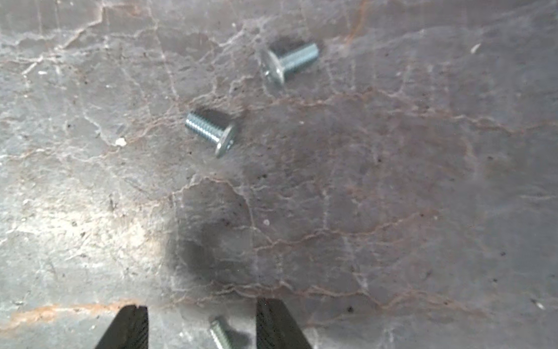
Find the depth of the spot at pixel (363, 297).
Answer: 12.6 centimetres.
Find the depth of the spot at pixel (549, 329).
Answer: 13.4 centimetres.
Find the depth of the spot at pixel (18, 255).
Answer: 10.9 centimetres.
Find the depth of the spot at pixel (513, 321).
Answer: 13.2 centimetres.
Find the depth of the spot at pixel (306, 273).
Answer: 12.2 centimetres.
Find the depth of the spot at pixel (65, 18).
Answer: 9.3 centimetres.
